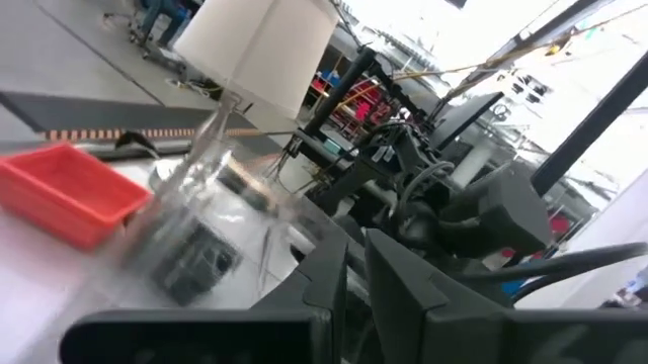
Tell me how far it is between the point at (252, 26) and the point at (143, 262). (Unit: cm) No need to be exact. Use a full sentence. The segment joining the point at (252, 26) and the point at (143, 262) has a length of 39 centimetres.
Work out whether the point at (620, 133) or the point at (80, 177) is the more distant one. Use a full sentence. In this photo, of the point at (620, 133) and the point at (80, 177), the more distant one is the point at (620, 133).
Compared with the point at (419, 146), is the point at (48, 65) farther from the camera? yes
Depth reading at the point at (143, 262), in cm? No need to be exact. Use a full sentence. Along the camera's viewing axis, the point at (143, 262) is 48 centimetres out.
what is distance between the point at (419, 146) and the point at (620, 133)
(Unit: cm) No need to be exact. Use a full sentence. The point at (620, 133) lies at a distance from the point at (419, 146) of about 416 centimetres.
